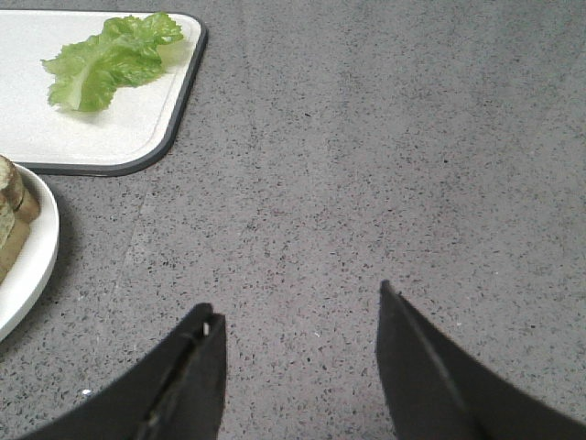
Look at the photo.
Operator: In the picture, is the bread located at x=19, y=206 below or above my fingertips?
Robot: above
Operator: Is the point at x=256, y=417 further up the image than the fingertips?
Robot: no
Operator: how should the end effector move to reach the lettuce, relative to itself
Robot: 6 in left, then 2 in up, then 14 in forward
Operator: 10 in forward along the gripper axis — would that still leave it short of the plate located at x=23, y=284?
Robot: no
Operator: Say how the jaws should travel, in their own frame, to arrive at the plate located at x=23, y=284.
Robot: 7 in left, then 3 in down, then 6 in forward
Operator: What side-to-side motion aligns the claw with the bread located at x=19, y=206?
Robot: 7 in left
